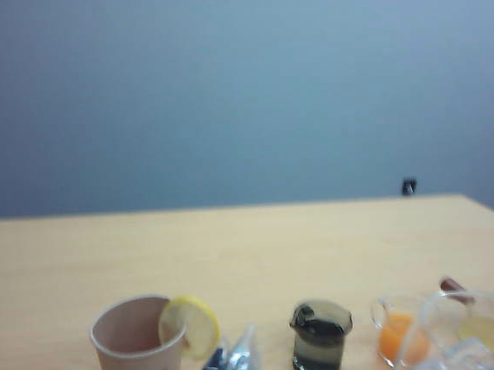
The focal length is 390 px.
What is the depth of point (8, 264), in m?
0.551
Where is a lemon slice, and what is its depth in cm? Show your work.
Pixel: (187, 310)
Edge pixels: (161, 312), (217, 338)
Apparent span = √((217 - 161)² + (338 - 312)²) = 62 px
Actual span ≈ 5.3 cm
Depth = focal length × actual span / apparent span = 390 × 5.3 / 62 = 33.3 cm
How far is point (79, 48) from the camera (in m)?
1.379
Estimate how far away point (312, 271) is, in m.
0.594
